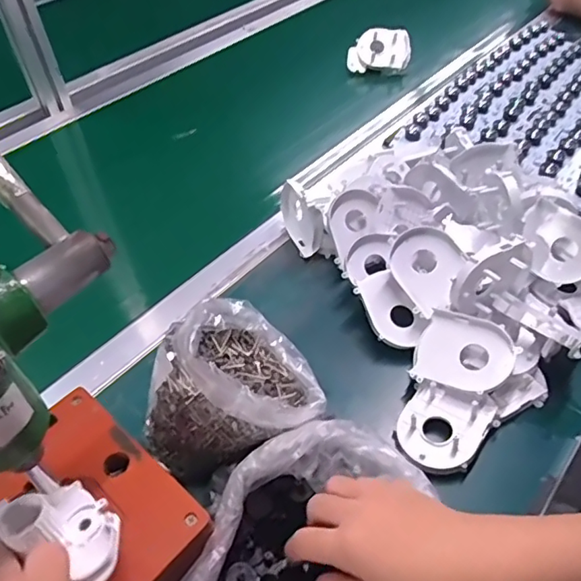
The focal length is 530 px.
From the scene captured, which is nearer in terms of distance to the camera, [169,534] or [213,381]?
[169,534]

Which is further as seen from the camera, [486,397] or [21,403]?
[486,397]

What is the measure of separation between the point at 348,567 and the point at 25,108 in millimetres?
794

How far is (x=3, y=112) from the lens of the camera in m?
0.800

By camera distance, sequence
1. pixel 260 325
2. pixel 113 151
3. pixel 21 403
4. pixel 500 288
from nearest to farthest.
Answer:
pixel 21 403
pixel 260 325
pixel 500 288
pixel 113 151

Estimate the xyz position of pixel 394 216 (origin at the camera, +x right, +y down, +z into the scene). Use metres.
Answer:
(0.108, -0.077, 0.551)

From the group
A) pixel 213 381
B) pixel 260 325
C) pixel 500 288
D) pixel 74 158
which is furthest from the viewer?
pixel 74 158

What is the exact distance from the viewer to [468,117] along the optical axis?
73.0 cm

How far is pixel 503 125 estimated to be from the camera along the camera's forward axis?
2.319 feet

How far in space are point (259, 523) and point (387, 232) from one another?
0.992 feet

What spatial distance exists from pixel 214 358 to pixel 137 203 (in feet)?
2.550

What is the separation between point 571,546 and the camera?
0.298 m

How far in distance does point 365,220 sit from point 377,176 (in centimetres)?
5.6

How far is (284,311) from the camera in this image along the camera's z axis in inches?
21.94

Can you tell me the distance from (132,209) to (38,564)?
0.919m

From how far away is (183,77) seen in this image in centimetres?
101.9

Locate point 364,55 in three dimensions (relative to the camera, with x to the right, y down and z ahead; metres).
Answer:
(0.120, -0.378, 0.856)

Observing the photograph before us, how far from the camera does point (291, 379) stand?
42.1 centimetres

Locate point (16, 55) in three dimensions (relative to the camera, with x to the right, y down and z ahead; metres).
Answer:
(-0.392, -0.336, 0.761)

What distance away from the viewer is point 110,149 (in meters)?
1.055

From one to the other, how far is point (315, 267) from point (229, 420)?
0.802 ft

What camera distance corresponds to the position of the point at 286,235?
60.7 centimetres

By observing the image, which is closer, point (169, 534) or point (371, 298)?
point (169, 534)
